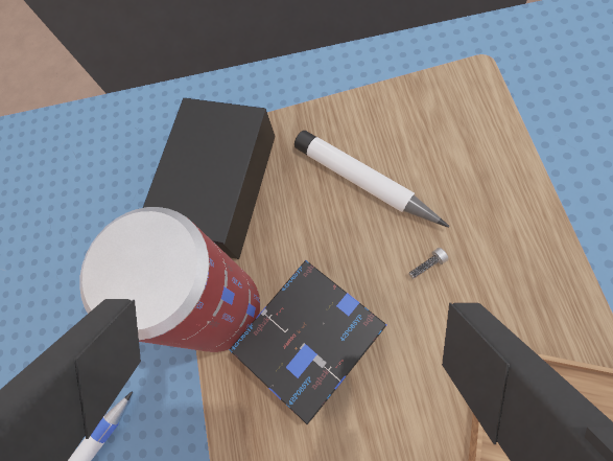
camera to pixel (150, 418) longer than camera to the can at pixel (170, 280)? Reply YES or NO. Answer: YES
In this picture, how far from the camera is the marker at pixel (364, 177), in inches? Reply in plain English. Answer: The range from the camera to the marker at pixel (364, 177) is 12.1 in.
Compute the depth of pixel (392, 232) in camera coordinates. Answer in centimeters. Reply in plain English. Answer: Measured from the camera, pixel (392, 232) is 30.8 cm away.
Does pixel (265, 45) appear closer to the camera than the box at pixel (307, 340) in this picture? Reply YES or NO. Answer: NO
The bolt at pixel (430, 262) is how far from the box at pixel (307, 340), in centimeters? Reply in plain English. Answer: The vector from the box at pixel (307, 340) to the bolt at pixel (430, 262) has a length of 10.4 cm.
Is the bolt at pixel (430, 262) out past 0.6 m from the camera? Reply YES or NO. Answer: NO
